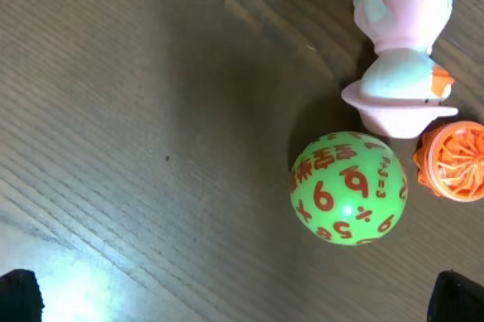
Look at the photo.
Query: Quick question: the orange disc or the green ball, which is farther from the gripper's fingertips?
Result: The orange disc
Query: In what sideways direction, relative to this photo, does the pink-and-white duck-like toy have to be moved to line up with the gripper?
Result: Left
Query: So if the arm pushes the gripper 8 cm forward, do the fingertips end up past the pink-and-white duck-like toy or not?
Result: Nope
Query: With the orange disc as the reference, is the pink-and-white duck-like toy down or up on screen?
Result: Up
